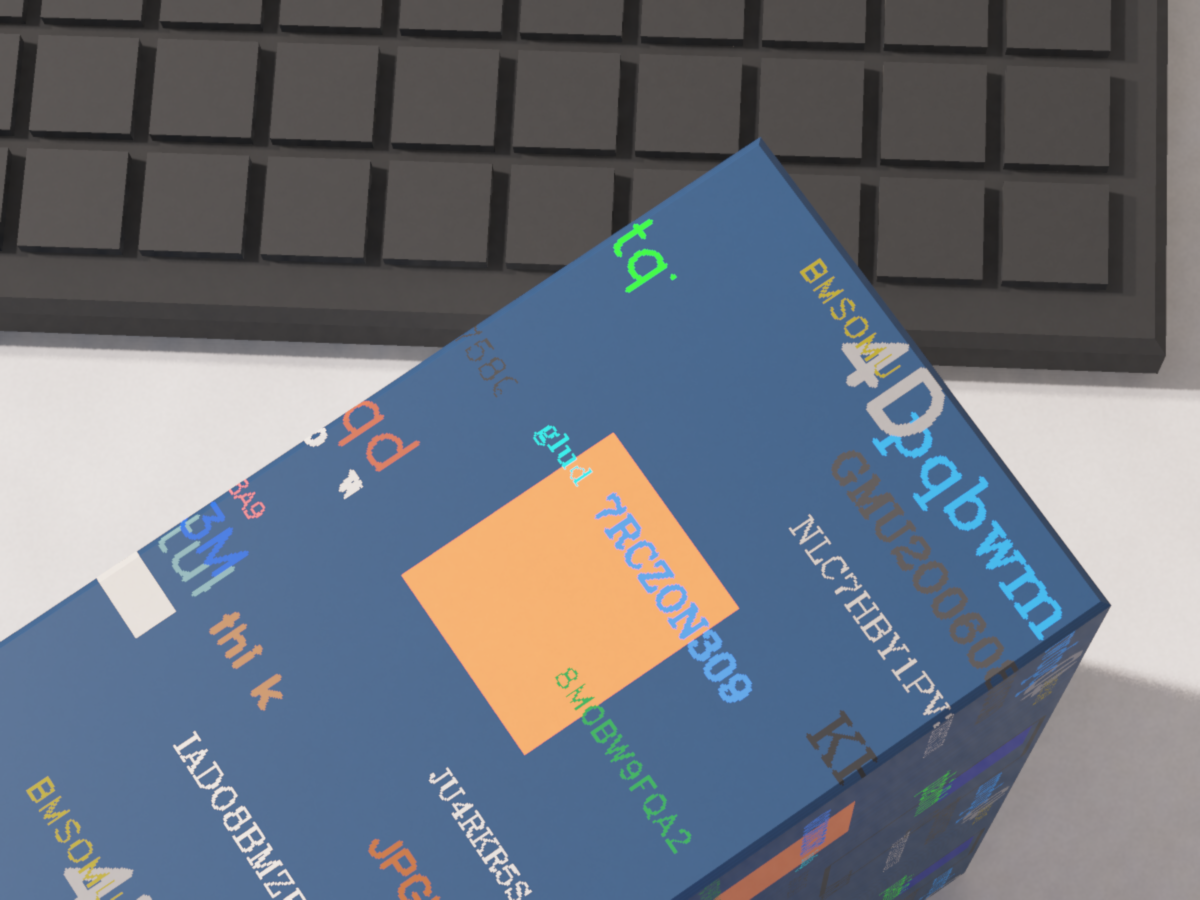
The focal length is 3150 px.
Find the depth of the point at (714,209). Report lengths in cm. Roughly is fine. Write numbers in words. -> thirty centimetres
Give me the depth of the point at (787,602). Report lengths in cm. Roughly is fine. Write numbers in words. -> twenty-nine centimetres
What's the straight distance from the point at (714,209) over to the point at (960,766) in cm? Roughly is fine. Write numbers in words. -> seven centimetres
